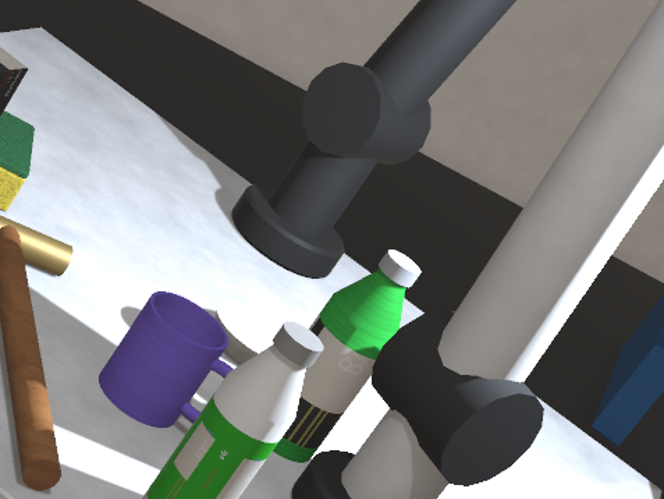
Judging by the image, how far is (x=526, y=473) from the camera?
1530 millimetres

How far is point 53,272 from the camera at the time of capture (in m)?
1.283

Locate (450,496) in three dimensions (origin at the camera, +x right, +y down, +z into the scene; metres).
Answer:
(0.100, 0.210, 1.383)

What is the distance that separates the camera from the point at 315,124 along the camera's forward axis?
5.188 feet

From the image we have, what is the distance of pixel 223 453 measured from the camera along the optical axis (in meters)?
1.027

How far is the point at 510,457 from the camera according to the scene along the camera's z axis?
3.862ft

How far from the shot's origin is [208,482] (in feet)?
3.394

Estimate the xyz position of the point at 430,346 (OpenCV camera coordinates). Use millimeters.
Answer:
(71, 69, 1161)

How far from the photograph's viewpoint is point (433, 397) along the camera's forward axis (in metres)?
1.140

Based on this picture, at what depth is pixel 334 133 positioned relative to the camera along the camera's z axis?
61.76 inches

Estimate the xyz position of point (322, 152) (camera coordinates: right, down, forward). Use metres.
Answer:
(-0.010, -0.095, 1.593)

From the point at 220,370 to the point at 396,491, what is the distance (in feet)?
0.504

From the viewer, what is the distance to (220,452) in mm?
1027
